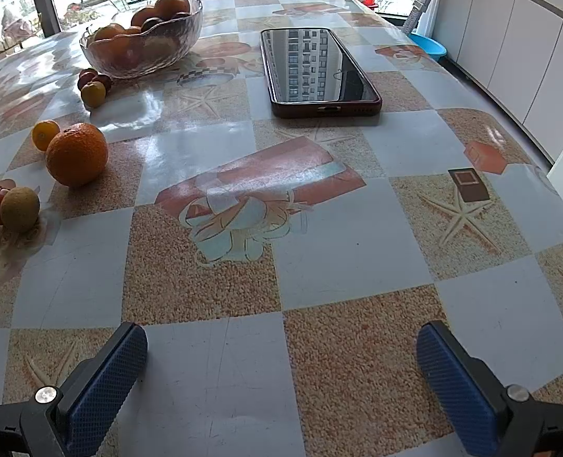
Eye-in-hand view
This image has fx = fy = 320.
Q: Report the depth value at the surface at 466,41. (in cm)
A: 124.5
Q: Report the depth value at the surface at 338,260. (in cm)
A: 13.3
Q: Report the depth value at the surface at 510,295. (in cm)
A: 11.8
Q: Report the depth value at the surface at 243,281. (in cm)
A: 12.8
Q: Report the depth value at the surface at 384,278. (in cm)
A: 12.8
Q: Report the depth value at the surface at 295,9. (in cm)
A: 36.4
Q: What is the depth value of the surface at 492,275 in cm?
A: 12.5
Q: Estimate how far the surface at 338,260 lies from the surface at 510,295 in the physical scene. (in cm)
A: 8.5
